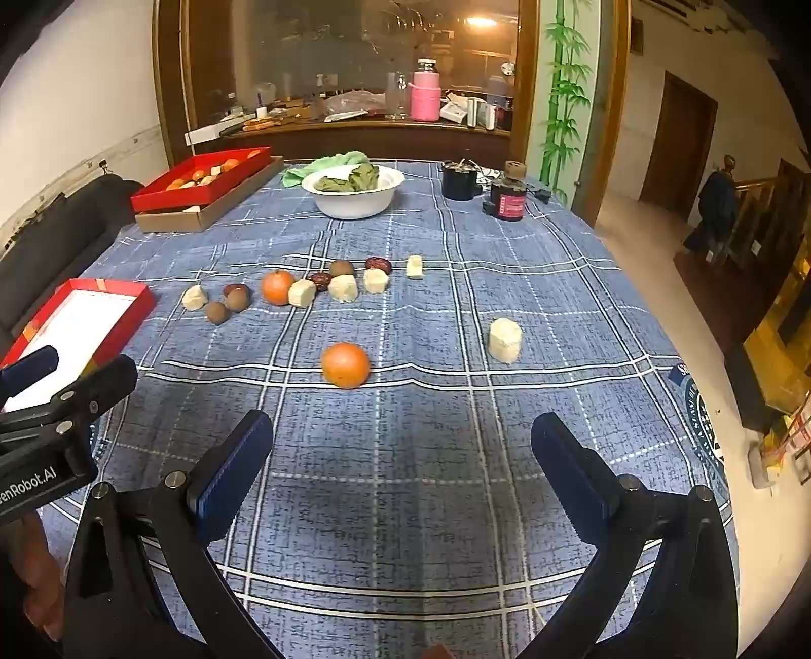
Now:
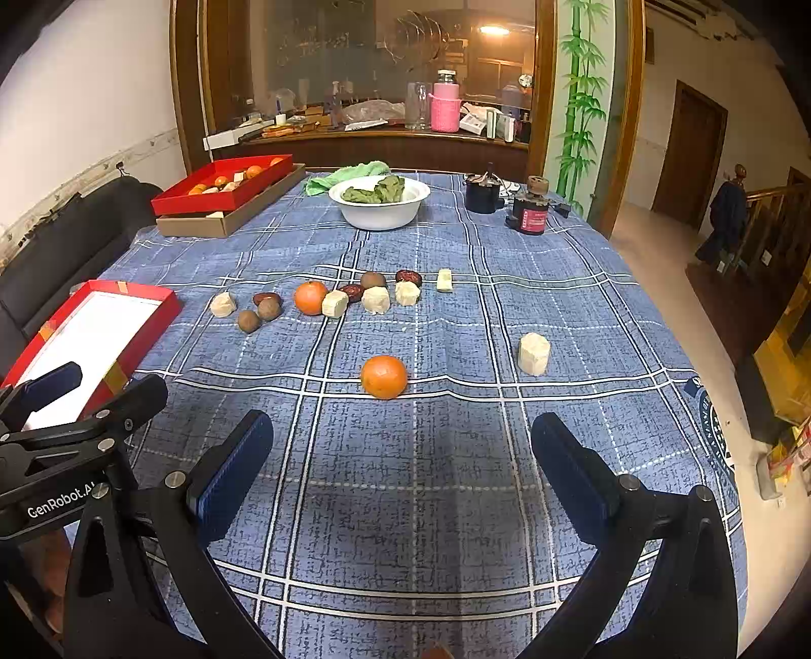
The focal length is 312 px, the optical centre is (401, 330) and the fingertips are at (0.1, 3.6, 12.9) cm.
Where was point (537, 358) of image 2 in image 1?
[508, 344]
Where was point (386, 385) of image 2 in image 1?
[347, 373]
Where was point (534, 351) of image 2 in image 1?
[504, 337]
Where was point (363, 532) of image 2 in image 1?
[323, 525]
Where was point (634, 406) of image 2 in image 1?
[614, 394]
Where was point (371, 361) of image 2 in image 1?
[332, 349]
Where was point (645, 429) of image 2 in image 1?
[626, 419]
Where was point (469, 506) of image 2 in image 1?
[432, 501]
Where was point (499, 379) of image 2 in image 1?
[468, 367]
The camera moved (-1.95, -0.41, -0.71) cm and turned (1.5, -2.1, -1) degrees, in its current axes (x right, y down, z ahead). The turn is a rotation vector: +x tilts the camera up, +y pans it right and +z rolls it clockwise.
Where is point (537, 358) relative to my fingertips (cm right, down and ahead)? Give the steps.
In image 1: (508, 344)
Lens distortion: too large to triangulate
Estimated depth ≈ 23.2 cm
Right of the camera ≈ 10.9 cm
Down from the camera ≈ 2.2 cm
Offset = (right, down, depth) - fingertips = (10.9, 2.2, 23.2) - (0.1, 3.6, 12.9) = (10.8, -1.4, 10.3) cm
Between the fingers? no
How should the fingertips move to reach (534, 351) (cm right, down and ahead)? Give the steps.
In image 1: (504, 337)
Lens distortion: too large to triangulate
Estimated depth ≈ 23.4 cm
Right of the camera ≈ 10.7 cm
Down from the camera ≈ 1.7 cm
Offset = (right, down, depth) - fingertips = (10.7, 1.7, 23.4) - (0.1, 3.6, 12.9) = (10.6, -1.9, 10.5) cm
Between the fingers? no
